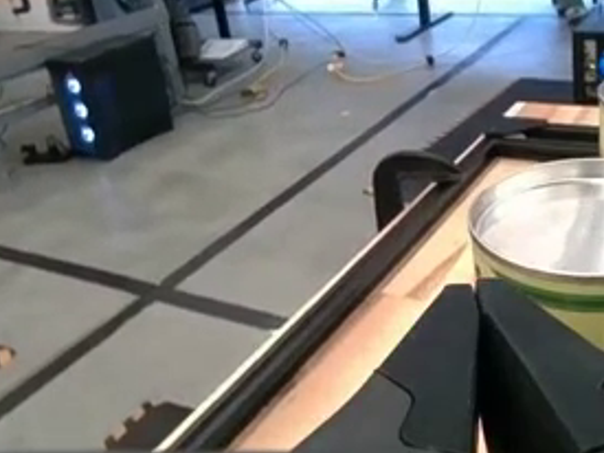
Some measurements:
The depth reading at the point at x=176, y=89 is 3.84 m.
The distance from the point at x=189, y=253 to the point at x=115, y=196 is 0.70 m.
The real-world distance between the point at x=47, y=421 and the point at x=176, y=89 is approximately 2.29 m.
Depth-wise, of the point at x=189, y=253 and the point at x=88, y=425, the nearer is the point at x=88, y=425.
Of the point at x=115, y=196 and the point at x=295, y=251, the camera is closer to the point at x=295, y=251.
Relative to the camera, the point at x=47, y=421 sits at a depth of 1.89 m.
